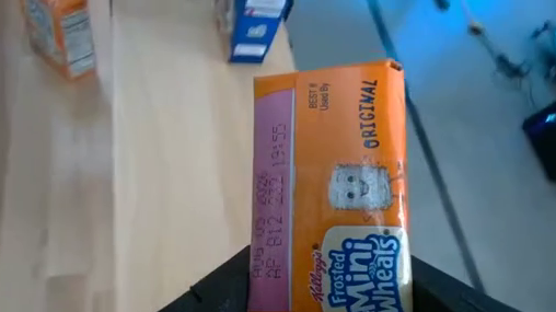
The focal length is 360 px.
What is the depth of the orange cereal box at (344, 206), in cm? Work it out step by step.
Actual size ≈ 3.6 cm
Edge pixels: (253, 206), (406, 206)
Apparent size = 406 - 253 = 153 px
Distance = focal length * actual size / apparent size = 360 * 3.6 / 153 = 8.5 cm
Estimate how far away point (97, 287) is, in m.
0.385
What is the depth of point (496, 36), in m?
2.840
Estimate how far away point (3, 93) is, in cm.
43.2
